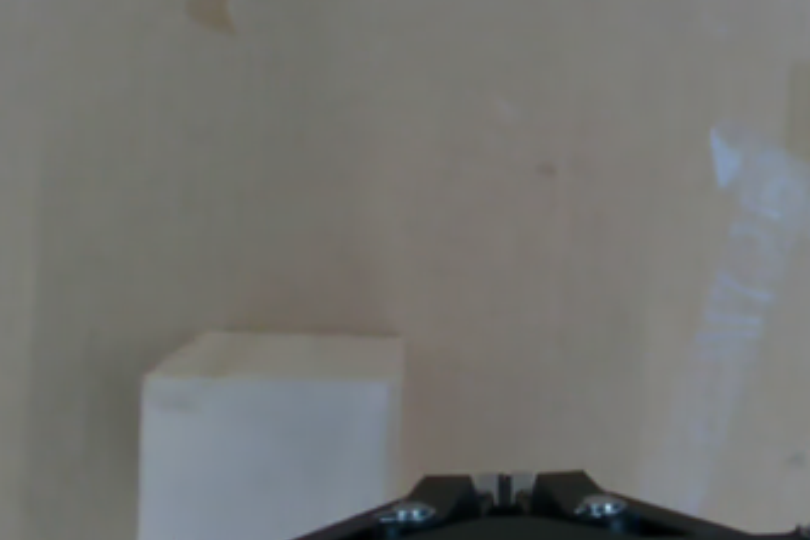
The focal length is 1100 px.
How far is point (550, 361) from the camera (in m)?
0.337
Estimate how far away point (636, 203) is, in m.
0.335
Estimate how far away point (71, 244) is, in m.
0.329
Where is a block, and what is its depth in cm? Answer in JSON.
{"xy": [268, 405], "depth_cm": 27.2}
